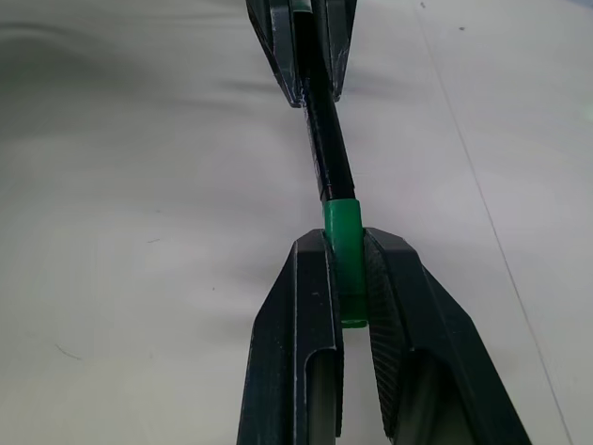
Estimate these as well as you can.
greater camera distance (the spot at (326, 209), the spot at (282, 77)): the spot at (282, 77)
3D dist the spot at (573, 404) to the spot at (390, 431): 23.1cm
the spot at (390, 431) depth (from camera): 7.1cm
